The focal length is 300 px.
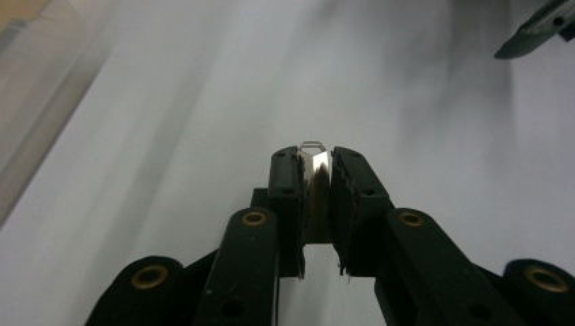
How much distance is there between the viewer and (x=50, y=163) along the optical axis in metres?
0.150

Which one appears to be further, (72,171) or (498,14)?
(498,14)

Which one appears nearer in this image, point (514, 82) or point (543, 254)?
point (543, 254)

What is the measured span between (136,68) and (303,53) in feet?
0.327

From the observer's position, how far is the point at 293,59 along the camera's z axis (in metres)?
0.177

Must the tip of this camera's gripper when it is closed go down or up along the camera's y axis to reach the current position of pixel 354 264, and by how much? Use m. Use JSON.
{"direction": "down", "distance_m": 0.020}

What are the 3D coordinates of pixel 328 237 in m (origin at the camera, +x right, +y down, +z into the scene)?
(0.013, 0.023, 0.092)

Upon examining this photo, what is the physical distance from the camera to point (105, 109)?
16.3cm

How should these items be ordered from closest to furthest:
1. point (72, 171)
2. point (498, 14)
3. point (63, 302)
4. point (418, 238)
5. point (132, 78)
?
point (418, 238) → point (63, 302) → point (72, 171) → point (132, 78) → point (498, 14)

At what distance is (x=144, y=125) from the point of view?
6.27 inches

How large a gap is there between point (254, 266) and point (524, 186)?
0.158 m

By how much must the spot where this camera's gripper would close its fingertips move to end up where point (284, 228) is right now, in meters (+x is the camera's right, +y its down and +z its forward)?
(-0.010, 0.010, -0.036)

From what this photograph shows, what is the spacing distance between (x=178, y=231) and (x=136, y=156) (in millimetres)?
47

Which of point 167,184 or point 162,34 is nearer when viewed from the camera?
point 167,184

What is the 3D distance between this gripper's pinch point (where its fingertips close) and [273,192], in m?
0.038

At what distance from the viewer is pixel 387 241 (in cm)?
7.1

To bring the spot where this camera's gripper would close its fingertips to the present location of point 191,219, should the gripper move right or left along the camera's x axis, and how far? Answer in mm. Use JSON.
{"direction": "left", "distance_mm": 56}

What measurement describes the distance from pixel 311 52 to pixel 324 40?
0.013m

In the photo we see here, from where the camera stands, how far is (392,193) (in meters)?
0.147

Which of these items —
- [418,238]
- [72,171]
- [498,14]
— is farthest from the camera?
[498,14]

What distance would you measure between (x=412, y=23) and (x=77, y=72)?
0.682ft

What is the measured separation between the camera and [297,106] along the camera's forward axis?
16.5 cm

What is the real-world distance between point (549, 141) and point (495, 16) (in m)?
0.091

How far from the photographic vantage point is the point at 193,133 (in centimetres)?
15.8

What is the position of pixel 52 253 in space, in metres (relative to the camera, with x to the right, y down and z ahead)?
(-0.109, 0.041, 0.135)

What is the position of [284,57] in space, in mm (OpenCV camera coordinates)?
(-2, -64, 177)

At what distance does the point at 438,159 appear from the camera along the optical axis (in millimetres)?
155
